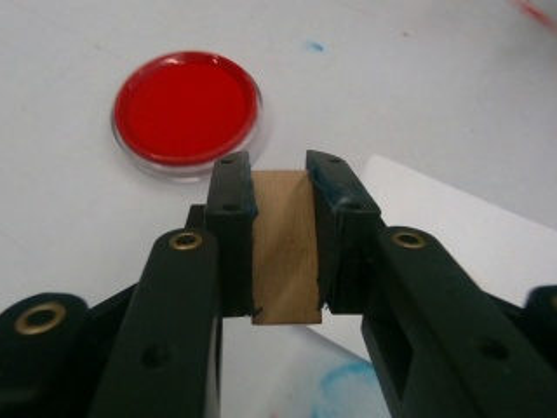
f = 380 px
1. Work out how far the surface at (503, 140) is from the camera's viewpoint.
21.3 centimeters
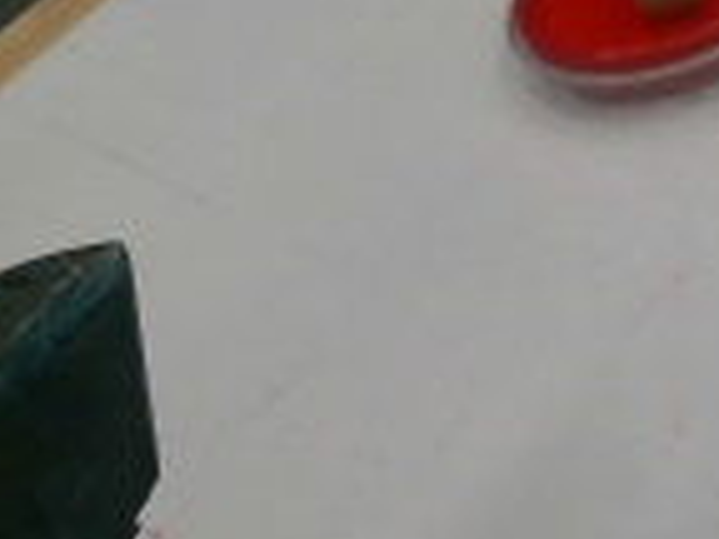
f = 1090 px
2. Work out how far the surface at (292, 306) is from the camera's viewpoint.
26.3 centimeters
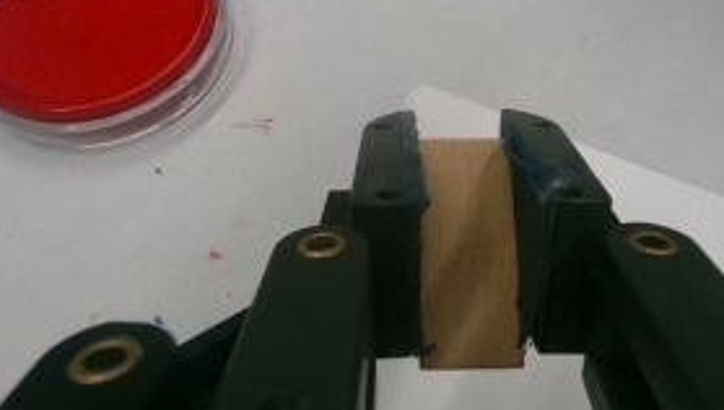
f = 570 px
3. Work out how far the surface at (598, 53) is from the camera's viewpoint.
18.0 centimeters
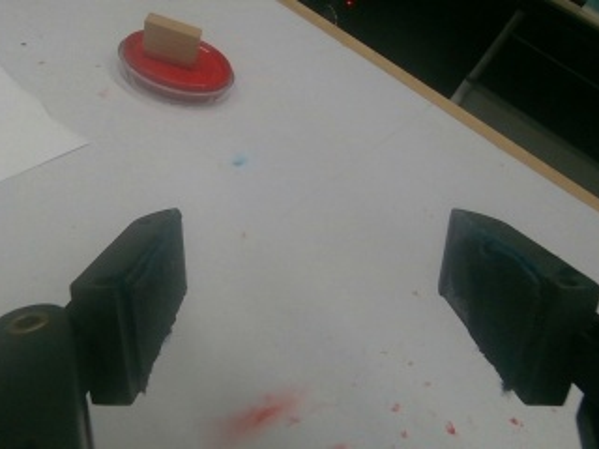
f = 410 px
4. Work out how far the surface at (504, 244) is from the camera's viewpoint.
7.9 centimeters
